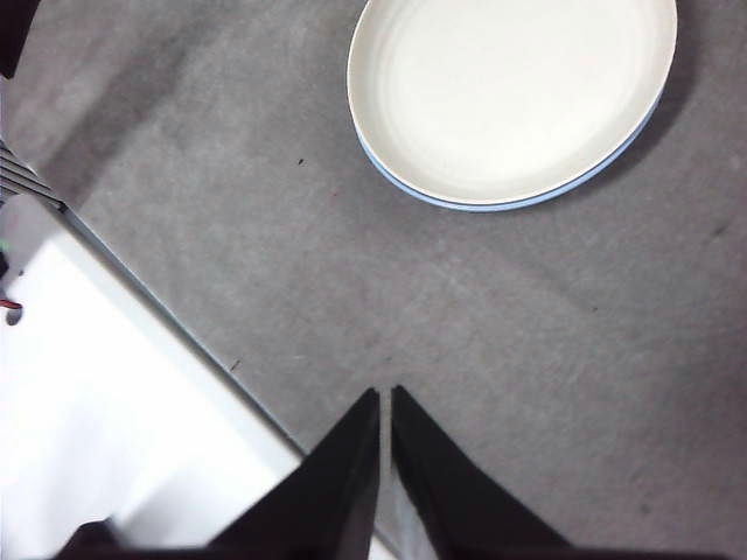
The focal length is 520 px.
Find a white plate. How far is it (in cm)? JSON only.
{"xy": [514, 95], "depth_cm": 34.9}
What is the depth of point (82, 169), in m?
0.473
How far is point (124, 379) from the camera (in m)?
0.399
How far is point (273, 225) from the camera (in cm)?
39.3
